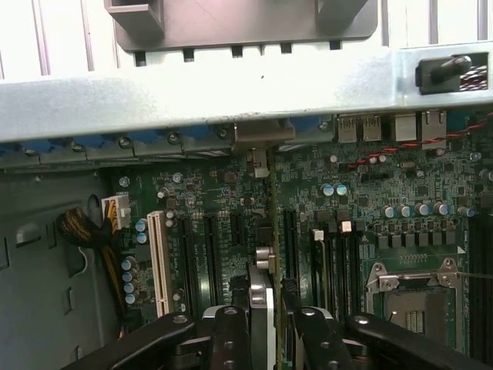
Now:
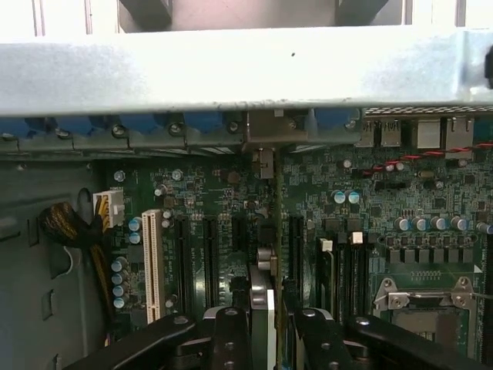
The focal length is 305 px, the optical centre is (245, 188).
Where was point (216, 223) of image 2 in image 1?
[215, 221]
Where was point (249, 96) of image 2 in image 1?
[230, 110]
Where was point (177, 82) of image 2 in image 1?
[172, 104]
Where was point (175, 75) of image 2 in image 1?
[170, 98]
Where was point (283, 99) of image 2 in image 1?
[256, 112]
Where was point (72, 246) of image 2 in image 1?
[86, 247]
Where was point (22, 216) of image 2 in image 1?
[41, 221]
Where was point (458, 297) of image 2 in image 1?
[444, 277]
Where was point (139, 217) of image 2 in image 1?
[145, 219]
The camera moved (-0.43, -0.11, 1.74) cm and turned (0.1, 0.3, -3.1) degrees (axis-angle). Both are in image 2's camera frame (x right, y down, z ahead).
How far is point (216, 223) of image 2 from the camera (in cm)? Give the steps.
In image 1: (215, 221)
Lens distortion: small
With the camera's turn undone = (215, 221) rotated by (-0.1, -0.3, 3.1) degrees = (212, 220)
Shift in x = 212 - 216 = -4 px, too small to triangulate
Depth ~ 21.5 cm
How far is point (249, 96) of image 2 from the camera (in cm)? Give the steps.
In image 1: (230, 110)
Lens distortion: small
With the camera's turn undone = (230, 110) rotated by (-0.1, -0.3, 3.1) degrees = (233, 110)
Shift in x = 233 - 249 = -16 px
Pixels from centre = 233 - 245 = -12 px
Depth = (focal length * move right - pixels from centre * move ahead) / shift = (305 * (-0.43) - (-12) * 1.74) / (-16) = (-131.15 - (-20.88)) / (-16) = -110.27 / (-16) = 6.9 cm
